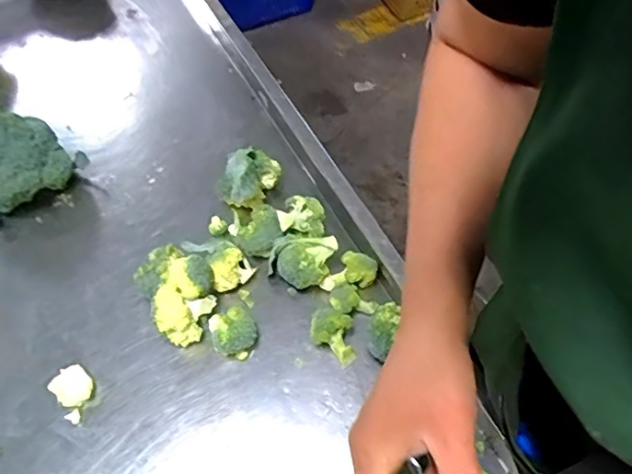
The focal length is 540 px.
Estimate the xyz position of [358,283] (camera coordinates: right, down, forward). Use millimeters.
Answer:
(46, 50, 577)

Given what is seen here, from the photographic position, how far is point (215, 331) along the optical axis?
0.536 m

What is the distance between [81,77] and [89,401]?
638mm

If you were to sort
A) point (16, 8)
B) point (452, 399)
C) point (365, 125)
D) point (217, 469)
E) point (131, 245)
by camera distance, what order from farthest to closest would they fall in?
point (365, 125), point (16, 8), point (131, 245), point (217, 469), point (452, 399)

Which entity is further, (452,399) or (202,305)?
(202,305)

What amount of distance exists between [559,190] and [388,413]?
0.152 meters

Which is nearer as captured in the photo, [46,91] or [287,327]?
[287,327]

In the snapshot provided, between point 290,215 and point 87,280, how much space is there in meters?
0.233

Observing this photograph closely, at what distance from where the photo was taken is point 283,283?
602mm

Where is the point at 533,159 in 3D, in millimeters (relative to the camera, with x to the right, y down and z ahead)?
(90, -32, 222)

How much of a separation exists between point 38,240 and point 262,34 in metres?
1.747

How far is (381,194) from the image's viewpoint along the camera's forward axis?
5.433 ft

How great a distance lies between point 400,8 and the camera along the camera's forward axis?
6.326 ft

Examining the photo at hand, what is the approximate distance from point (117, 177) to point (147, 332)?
0.219 metres

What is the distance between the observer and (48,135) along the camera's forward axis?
2.152ft

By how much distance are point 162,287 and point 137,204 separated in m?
0.162

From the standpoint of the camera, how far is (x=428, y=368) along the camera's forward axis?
300mm

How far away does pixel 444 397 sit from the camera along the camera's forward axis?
28.6 centimetres

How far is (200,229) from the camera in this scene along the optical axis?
0.663m

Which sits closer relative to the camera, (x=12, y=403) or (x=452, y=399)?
(x=452, y=399)

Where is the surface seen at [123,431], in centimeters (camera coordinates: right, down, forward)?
(-18.3, 18.6, 51.7)

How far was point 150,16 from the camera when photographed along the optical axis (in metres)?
0.901

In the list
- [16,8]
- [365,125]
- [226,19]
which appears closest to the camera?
[226,19]
